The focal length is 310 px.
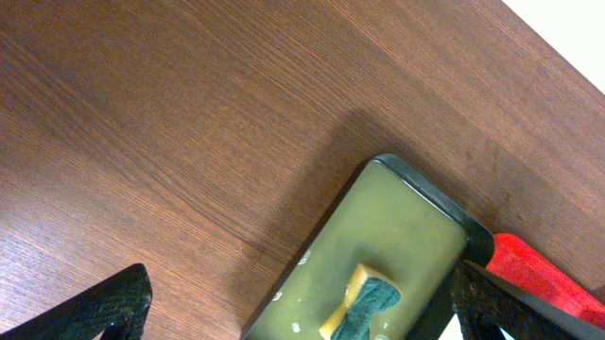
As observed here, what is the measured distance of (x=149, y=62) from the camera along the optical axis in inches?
11.90

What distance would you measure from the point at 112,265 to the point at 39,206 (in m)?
0.088

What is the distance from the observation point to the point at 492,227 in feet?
1.273

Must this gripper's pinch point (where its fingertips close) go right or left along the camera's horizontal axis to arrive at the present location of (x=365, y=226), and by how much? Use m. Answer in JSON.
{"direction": "right", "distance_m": 0.071}

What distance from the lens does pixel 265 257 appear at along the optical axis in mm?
334

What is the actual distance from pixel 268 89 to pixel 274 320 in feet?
0.825

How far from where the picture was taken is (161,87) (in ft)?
1.002

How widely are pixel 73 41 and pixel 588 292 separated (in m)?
0.696

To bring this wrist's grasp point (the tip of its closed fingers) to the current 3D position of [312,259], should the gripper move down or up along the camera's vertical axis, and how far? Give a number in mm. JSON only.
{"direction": "down", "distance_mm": 64}

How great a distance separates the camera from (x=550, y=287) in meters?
0.408

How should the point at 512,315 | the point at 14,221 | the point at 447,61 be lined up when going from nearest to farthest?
the point at 512,315, the point at 14,221, the point at 447,61

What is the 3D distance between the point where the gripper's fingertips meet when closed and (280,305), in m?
0.268

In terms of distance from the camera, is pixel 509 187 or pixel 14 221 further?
pixel 509 187

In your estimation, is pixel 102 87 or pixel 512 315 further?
pixel 102 87

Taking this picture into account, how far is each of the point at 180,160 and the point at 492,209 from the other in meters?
0.379

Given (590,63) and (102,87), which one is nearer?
(102,87)

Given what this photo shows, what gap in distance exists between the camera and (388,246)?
0.357 meters

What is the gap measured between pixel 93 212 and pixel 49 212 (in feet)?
0.125

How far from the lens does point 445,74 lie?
36.5 centimetres

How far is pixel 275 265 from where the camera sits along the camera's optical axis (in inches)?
13.29

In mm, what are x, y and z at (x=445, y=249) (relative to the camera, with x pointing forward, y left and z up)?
(372, -173, -96)

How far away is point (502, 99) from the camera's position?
38.1cm

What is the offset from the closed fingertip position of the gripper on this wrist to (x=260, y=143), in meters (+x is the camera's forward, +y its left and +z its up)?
(0.232, 0.045, 0.063)

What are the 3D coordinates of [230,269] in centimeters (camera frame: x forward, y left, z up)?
(32.8, 7.9, -10.6)

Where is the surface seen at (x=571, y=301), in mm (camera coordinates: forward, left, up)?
(417, -367, -180)

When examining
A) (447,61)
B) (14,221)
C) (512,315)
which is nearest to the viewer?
(512,315)

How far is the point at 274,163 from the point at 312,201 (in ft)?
0.194
